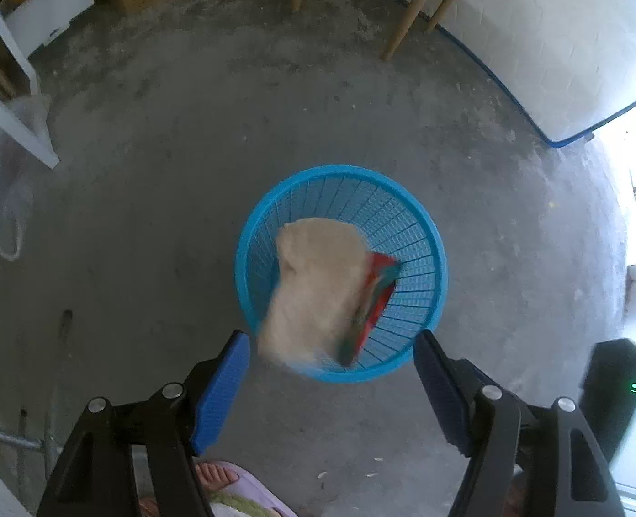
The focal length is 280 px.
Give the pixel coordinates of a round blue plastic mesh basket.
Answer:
(420,250)

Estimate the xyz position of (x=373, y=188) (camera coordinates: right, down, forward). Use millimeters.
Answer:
(73, -93, 360)

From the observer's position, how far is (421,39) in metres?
0.71

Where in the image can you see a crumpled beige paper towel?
(317, 286)

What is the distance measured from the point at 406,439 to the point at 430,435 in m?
0.07

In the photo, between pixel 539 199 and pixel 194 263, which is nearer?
pixel 194 263

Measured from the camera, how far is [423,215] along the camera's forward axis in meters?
0.35

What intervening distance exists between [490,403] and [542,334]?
844 mm

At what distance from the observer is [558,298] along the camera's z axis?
25.70 inches

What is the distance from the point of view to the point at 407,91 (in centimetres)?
64.7

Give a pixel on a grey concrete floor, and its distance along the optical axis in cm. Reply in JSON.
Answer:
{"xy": [146, 214], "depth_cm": 48.1}

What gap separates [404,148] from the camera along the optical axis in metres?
0.61

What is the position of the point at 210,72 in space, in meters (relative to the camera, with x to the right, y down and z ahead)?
(-0.271, -0.460, 0.551)

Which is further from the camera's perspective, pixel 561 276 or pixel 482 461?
pixel 561 276

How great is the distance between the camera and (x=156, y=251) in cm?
47.6

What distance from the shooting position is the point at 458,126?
2.172 feet

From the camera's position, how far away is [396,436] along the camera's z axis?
0.51 m

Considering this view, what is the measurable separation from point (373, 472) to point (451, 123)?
35.77 inches

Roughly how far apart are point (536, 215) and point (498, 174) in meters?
0.20

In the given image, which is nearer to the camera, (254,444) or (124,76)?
(254,444)
